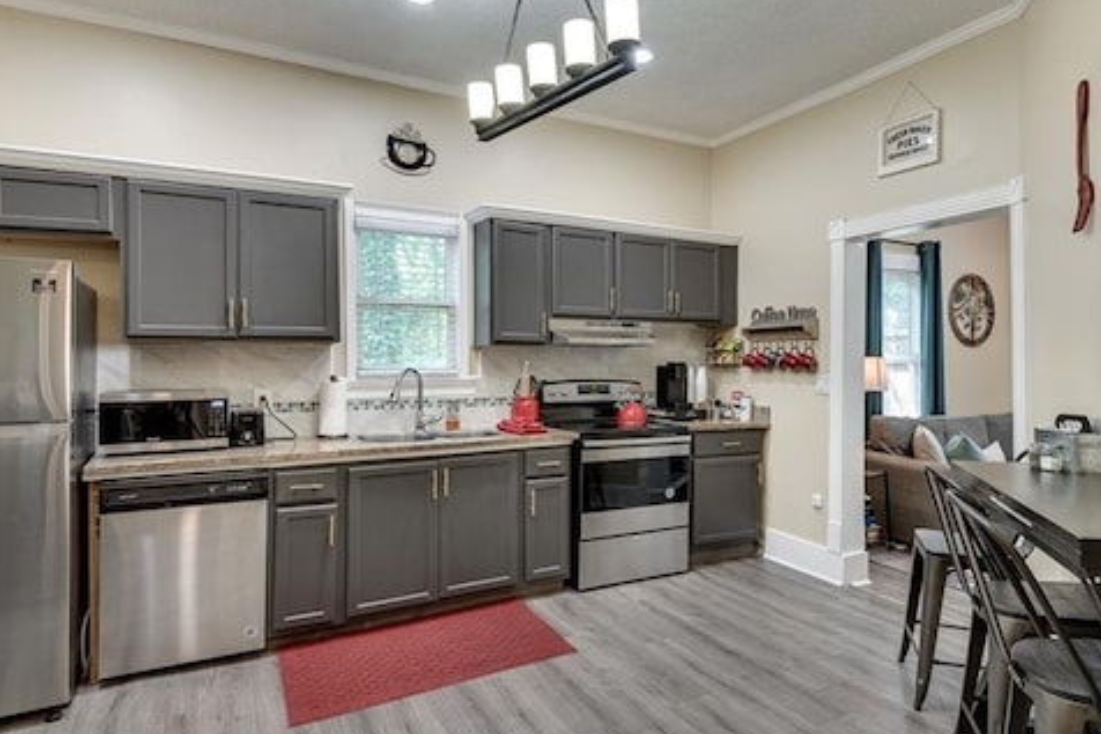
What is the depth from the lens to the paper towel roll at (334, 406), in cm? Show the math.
Edges: (333, 375), (332, 439)
Physical size across the view ≈ 35.7 cm
Size in the image = √((333 - 332)² + (439 - 375)²) = 64 px
Focal length ≈ 660 px
Distance from the camera = focal length · physical size / size in the image = 660 · 35.7 / 64 = 368.2 cm
